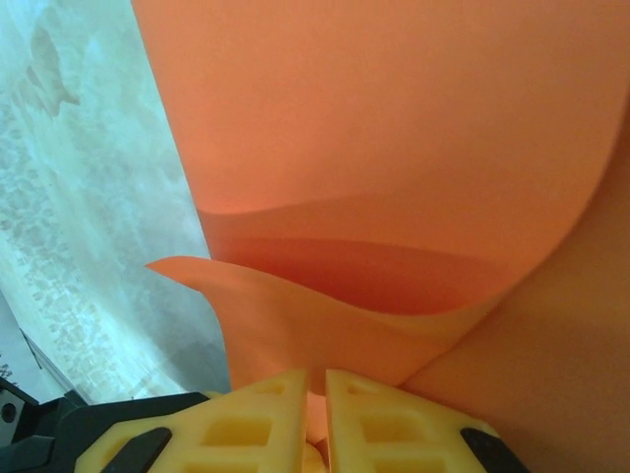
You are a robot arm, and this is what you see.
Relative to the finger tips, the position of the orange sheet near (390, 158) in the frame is higher.
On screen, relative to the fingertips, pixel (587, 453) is lower.
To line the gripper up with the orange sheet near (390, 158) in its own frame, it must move 58 mm up.
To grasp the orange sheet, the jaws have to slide right.
